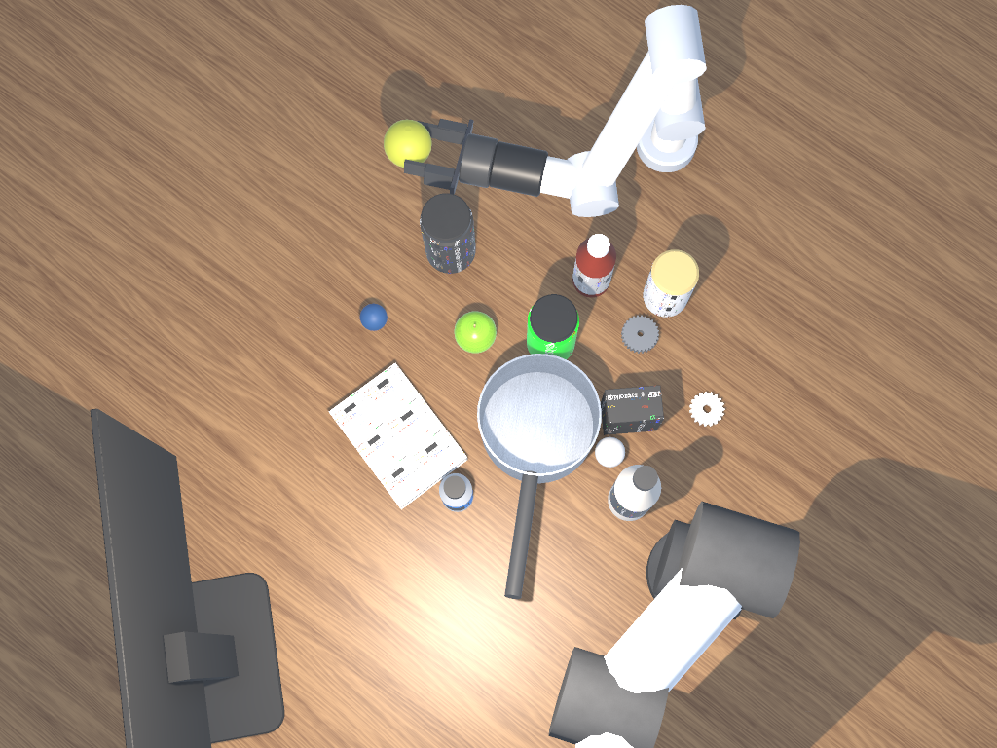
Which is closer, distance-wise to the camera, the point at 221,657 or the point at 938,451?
the point at 221,657

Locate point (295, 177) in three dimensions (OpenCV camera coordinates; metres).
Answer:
(-0.306, -0.296, 1.907)

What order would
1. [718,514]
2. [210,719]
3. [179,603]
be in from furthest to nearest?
1. [210,719]
2. [179,603]
3. [718,514]

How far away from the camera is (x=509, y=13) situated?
1.963 m

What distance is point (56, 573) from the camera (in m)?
1.781

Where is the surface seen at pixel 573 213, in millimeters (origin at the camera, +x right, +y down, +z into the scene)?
(108, -229, 1805)

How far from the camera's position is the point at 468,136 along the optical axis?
1785mm

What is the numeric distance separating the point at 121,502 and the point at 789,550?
2.432 ft

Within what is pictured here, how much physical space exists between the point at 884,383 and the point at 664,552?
0.428m

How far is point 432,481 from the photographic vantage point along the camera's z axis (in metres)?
1.782

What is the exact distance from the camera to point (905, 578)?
176.8cm

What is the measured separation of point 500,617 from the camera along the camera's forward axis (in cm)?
176.2

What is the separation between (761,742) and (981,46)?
43.28 inches

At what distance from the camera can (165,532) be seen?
158.1cm

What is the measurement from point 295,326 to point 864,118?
0.913 metres

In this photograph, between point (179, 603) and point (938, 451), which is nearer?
point (179, 603)

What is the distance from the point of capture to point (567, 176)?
1777 millimetres
